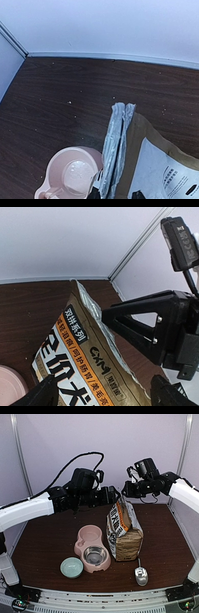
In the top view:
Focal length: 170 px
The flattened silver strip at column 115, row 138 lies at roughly 11 cm from the camera.
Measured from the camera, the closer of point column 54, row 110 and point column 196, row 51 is point column 196, row 51.
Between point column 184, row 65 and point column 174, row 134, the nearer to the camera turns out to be point column 174, row 134.
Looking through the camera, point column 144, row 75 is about 48 cm away.
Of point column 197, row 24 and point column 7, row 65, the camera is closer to point column 197, row 24.
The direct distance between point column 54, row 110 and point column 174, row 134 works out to 36 cm.
